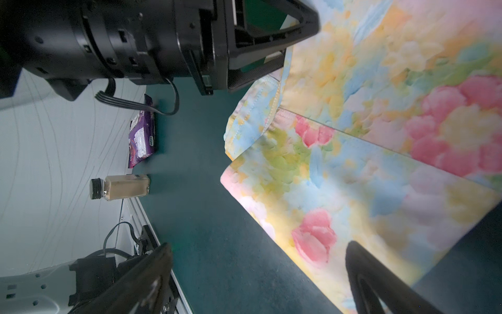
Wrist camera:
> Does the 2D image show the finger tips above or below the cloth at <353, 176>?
below
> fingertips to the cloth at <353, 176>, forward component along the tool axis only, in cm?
6.0
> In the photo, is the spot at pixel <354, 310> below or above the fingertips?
below
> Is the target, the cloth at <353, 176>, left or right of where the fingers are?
right
